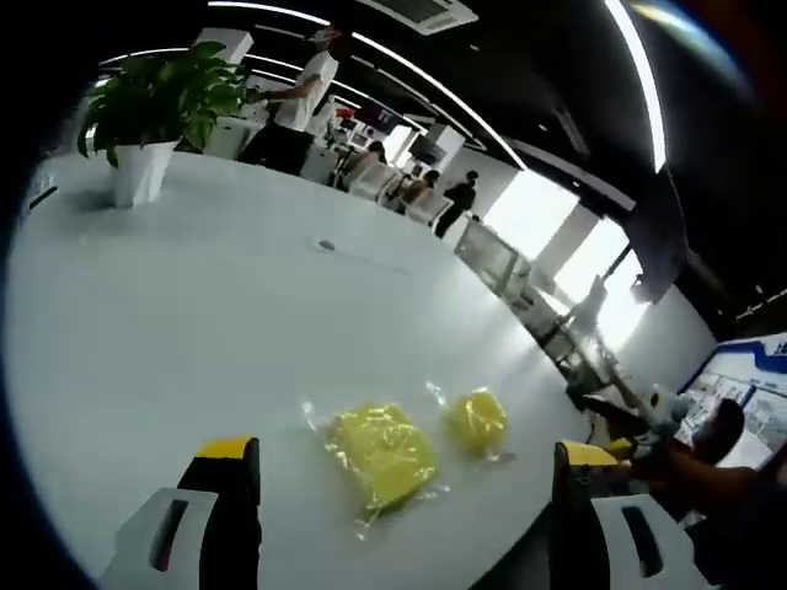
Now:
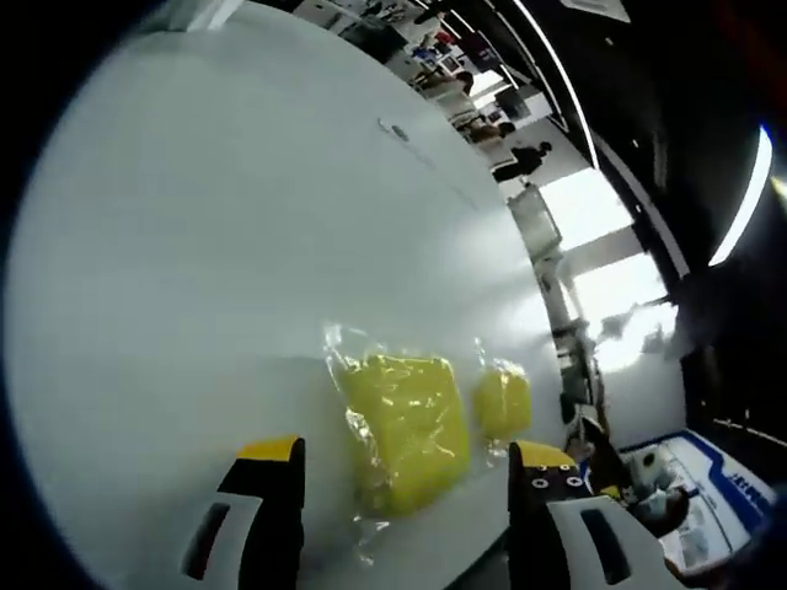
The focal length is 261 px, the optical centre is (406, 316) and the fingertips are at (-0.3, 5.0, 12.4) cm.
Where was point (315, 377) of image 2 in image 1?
[305, 438]
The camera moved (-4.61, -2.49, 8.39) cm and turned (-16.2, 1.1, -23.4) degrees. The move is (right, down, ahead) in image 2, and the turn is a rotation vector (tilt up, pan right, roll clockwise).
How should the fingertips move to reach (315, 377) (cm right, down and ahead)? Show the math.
In image 1: (305, 438)
Lens distortion: too large to triangulate
Estimated depth ≈ 13.4 cm
Right of the camera ≈ -5.0 cm
Down from the camera ≈ 3.3 cm
Offset = (right, down, depth) − fingertips = (-5.0, 3.3, 13.4) − (-0.3, 5.0, 12.4) = (-4.7, -1.7, 1.0) cm
Is that point where the fingertips would close? maybe
